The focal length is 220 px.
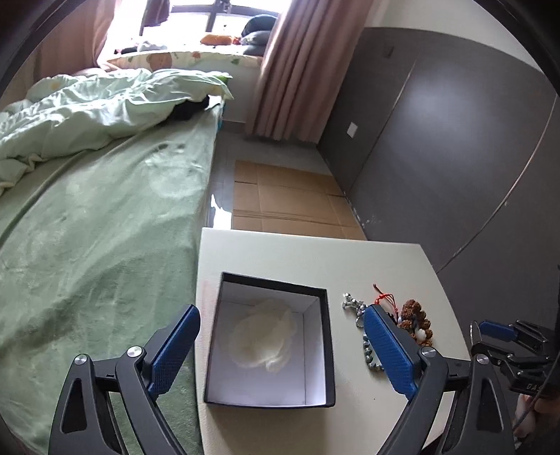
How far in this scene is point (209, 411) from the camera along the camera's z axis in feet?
0.456

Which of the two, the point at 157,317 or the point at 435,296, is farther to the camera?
the point at 435,296

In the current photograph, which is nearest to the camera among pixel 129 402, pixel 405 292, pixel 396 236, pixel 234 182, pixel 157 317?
pixel 129 402

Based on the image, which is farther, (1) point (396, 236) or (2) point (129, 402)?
(1) point (396, 236)

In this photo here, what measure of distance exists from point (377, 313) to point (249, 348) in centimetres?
15.0

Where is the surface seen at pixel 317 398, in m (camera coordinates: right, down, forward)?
(0.034, 0.151, 0.149)

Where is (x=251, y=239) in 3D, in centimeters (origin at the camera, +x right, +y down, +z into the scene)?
(-4.0, 1.7, 30.5)

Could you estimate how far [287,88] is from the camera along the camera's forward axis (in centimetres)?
128.8

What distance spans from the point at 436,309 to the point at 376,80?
1.293 metres

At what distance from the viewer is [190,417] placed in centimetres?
13.2

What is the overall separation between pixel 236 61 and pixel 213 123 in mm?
1005

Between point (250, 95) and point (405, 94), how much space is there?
1.068 metres

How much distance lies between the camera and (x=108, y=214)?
0.260 metres

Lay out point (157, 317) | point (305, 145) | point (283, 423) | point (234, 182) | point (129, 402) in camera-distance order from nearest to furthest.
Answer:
point (129, 402), point (283, 423), point (157, 317), point (234, 182), point (305, 145)

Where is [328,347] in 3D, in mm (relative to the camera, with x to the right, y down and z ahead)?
(43, 106, 171)

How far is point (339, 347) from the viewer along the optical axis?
22.4 centimetres

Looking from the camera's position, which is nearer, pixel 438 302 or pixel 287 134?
pixel 438 302

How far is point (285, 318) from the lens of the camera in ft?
0.746

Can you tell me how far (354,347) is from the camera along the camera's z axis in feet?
0.749

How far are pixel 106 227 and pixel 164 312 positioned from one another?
0.164 metres

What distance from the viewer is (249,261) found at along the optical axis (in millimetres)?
278

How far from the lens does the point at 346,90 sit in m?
1.314

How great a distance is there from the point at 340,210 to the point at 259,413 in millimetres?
1166
